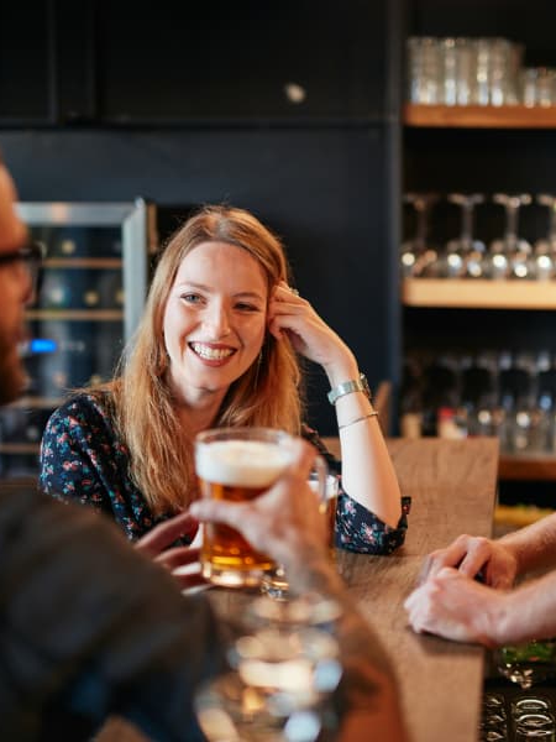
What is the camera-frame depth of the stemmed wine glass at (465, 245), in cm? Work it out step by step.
Edge pixels: (465, 194), (464, 278)
True size across the view ≈ 30.1 cm
Size in the image = √((465 − 464)² + (278 − 194)²) = 84 px
Focal length ≈ 1180 px
Distance = focal length × true size / size in the image = 1180 × 30.1 / 84 = 422.8 cm
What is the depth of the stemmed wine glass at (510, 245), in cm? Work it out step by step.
Edge pixels: (511, 194), (510, 279)
True size across the view ≈ 30.3 cm
Size in the image = √((511 − 510)² + (279 − 194)²) = 85 px
Distance = focal length × true size / size in the image = 1180 × 30.3 / 85 = 420.6 cm
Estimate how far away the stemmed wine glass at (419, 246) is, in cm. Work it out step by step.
Edge pixels: (420, 193), (419, 277)
True size across the view ≈ 30.2 cm
Size in the image = √((420 − 419)² + (277 − 193)²) = 84 px
Distance = focal length × true size / size in the image = 1180 × 30.2 / 84 = 424.2 cm
